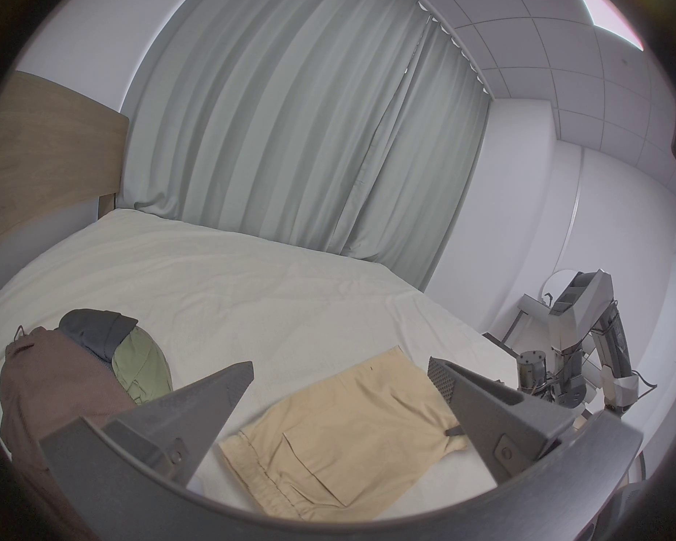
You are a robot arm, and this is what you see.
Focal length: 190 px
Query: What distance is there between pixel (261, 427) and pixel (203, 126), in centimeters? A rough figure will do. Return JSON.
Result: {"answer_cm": 121}
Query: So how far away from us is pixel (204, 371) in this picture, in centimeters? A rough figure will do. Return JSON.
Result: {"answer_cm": 25}
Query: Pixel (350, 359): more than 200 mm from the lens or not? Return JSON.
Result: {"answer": true}
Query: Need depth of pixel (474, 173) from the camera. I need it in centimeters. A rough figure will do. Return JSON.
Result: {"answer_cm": 171}
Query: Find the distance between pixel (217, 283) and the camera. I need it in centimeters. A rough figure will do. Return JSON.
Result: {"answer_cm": 49}
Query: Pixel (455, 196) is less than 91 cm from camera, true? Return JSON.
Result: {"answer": false}
